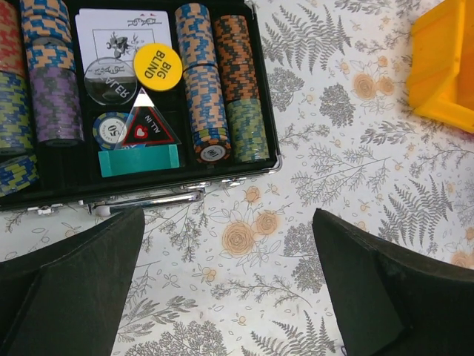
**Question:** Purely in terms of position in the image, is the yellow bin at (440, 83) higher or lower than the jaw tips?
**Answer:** higher

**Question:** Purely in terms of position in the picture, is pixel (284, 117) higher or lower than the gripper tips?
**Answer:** higher

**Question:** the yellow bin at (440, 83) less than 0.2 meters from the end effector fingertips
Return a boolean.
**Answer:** false

